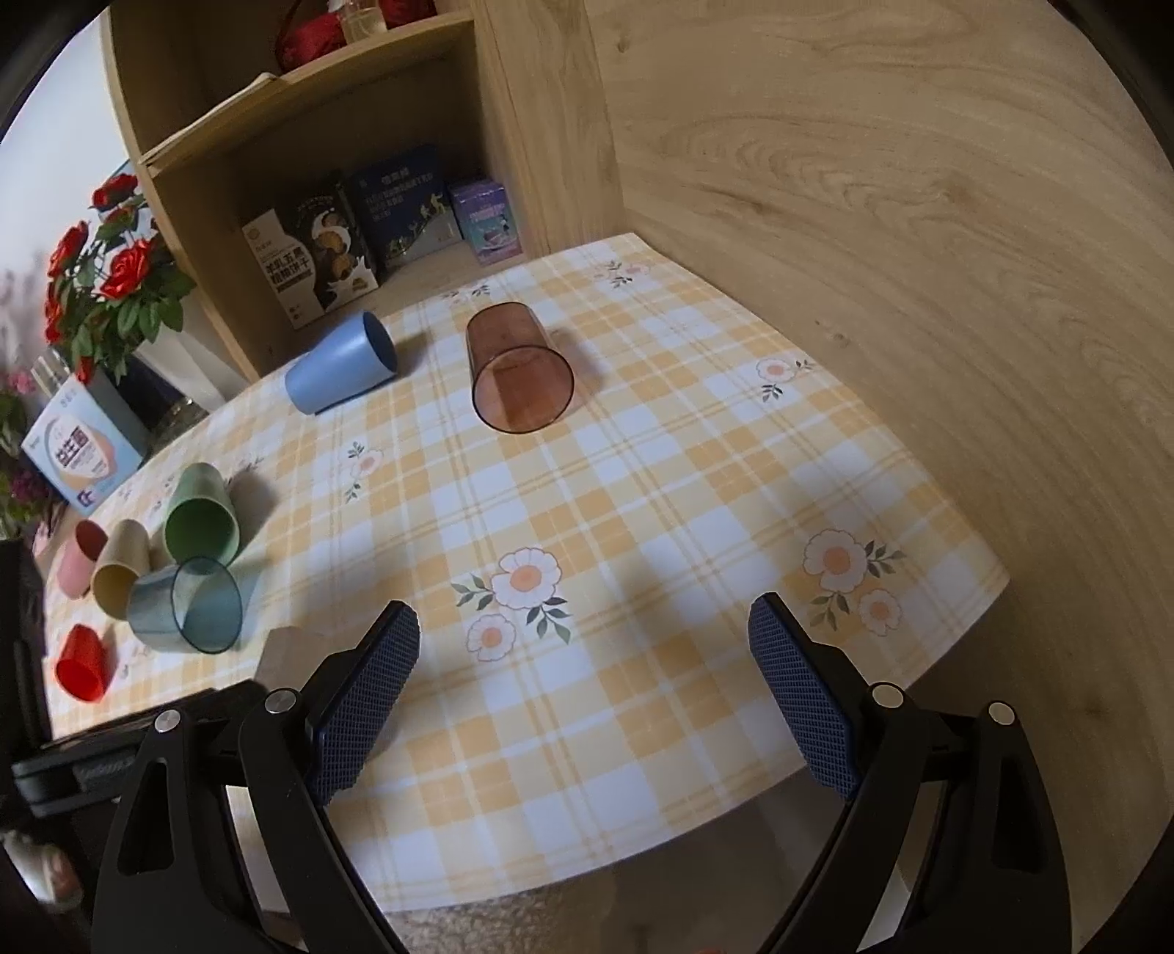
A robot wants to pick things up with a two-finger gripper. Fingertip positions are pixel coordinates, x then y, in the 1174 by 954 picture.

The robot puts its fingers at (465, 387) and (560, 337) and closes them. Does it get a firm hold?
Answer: Yes

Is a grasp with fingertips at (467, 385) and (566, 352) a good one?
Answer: Yes

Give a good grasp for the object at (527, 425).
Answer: [[462, 375], [562, 343]]

